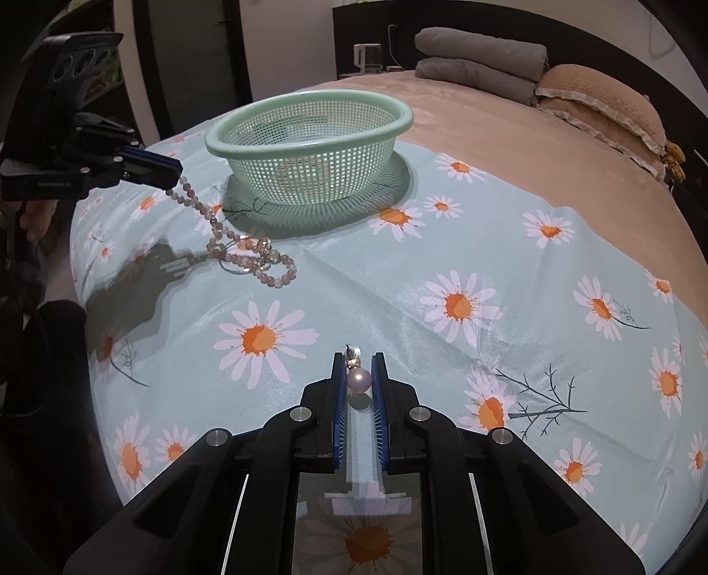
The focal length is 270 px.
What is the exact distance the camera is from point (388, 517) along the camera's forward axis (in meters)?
0.095

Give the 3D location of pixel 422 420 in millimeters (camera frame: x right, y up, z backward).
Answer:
(21, -39, -76)

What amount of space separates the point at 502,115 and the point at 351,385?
2.501 ft

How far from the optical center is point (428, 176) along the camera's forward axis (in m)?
0.275

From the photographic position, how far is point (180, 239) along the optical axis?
231 millimetres

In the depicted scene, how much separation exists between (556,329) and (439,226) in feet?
0.425

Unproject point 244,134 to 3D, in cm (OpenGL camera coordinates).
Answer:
(-13.1, 19.3, -26.8)

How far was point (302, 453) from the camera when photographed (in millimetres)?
67

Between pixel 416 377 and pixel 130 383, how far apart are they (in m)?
0.200

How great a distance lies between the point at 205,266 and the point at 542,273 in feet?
0.911

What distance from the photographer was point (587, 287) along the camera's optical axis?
0.163m

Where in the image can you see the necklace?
[248,257]

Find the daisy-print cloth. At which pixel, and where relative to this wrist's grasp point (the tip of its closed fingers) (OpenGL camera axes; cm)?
(487, 248), offset (11.0, 7.5, -7.4)

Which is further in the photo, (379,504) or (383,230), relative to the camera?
(383,230)

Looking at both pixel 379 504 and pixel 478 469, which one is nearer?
pixel 478 469

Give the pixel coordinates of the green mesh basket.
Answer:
[310, 146]

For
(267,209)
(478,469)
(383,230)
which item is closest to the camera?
(478,469)

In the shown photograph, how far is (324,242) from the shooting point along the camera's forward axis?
0.216 meters

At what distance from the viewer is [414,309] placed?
0.571 feet

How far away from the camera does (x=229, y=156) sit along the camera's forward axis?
17.7cm

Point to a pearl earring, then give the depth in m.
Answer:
(359, 379), 0.118 m
